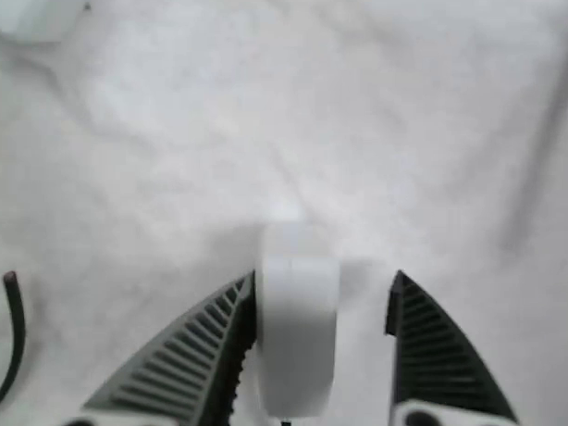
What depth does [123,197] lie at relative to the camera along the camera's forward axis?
0.408ft

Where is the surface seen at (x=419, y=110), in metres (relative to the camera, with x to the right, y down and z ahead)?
(0.035, -0.027, 0.110)

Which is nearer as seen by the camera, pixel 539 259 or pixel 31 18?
pixel 31 18

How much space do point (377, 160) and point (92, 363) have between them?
12.5 centimetres

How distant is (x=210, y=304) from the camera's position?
11.2 centimetres

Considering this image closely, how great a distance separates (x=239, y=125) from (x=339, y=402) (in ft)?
0.368

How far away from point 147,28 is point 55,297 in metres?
0.095

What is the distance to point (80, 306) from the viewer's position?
0.469 feet

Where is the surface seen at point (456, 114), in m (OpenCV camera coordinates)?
(0.046, -0.026, 0.112)

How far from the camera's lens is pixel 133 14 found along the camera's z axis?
9.9 cm

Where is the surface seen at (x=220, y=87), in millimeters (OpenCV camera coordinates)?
(-16, -32, 107)

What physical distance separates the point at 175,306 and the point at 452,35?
4.53 inches

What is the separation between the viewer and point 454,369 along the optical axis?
0.297 feet

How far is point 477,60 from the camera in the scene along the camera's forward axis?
10.5 centimetres

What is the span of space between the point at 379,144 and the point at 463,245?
0.137 ft

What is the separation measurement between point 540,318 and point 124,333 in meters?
0.140

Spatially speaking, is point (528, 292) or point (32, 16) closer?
point (32, 16)

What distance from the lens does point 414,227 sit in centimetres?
12.4

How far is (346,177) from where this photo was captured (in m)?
0.118

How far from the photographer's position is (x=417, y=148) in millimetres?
116
